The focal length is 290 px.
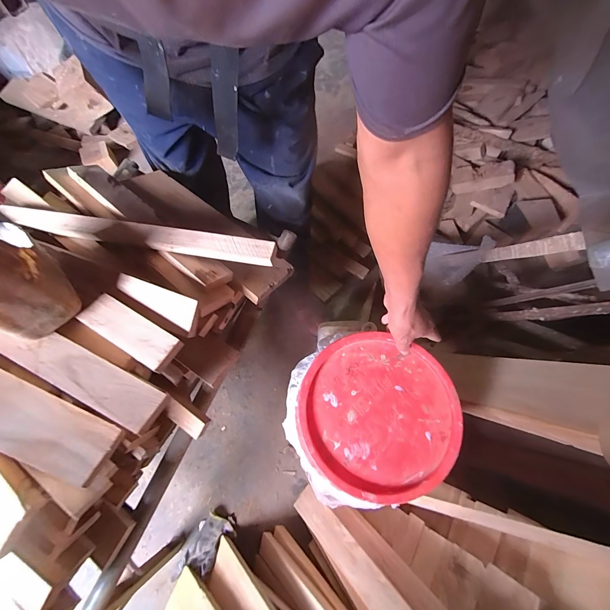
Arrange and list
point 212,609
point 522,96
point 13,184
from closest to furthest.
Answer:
point 13,184
point 212,609
point 522,96

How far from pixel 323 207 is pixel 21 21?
166.1 cm

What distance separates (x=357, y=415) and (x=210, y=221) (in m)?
0.474

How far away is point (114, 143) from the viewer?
1372 mm

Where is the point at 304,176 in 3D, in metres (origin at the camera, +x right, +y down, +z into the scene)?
(-0.002, -0.249, 0.570)

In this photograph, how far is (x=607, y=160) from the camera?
581mm

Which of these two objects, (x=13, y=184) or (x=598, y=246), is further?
(x=13, y=184)

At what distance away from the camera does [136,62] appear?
0.413 meters

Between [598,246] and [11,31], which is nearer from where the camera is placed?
[598,246]

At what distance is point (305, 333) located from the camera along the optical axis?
1.001 m

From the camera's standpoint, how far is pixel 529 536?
44.7 cm

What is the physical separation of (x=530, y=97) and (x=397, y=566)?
181.7 cm

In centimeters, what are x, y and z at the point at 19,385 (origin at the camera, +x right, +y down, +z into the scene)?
(-36.6, 10.4, 37.7)

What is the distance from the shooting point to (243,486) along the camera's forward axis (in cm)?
85.1

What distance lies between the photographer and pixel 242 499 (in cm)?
83.6

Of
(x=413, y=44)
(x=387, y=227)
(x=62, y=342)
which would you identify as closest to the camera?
(x=413, y=44)

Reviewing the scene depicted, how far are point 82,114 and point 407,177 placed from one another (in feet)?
5.646

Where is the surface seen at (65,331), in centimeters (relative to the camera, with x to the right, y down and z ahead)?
(-33.4, 3.7, 41.1)

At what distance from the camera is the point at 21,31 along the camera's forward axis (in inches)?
54.15

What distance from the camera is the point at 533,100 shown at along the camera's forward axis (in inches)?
51.54

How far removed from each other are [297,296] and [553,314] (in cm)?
71.1

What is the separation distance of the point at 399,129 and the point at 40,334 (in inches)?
19.00

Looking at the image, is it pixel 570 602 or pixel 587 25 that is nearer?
pixel 570 602
